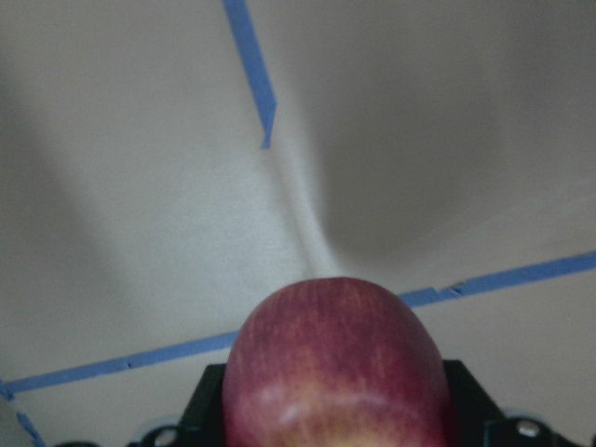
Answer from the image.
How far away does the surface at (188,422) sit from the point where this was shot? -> 114 millimetres
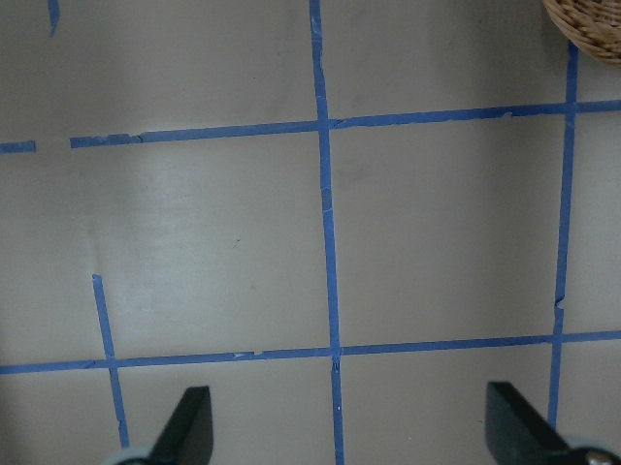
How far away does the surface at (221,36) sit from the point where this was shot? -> 416 millimetres
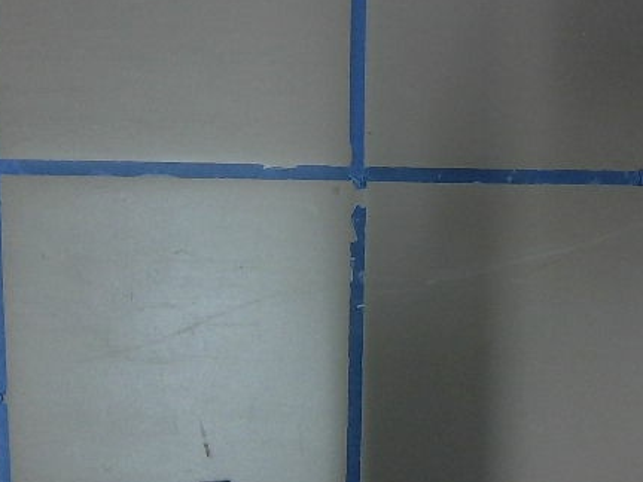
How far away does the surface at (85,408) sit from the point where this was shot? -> 487 millimetres
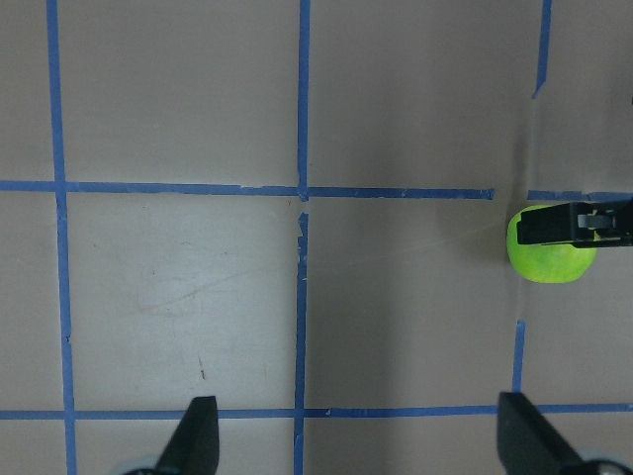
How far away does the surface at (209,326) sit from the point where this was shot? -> 476 millimetres
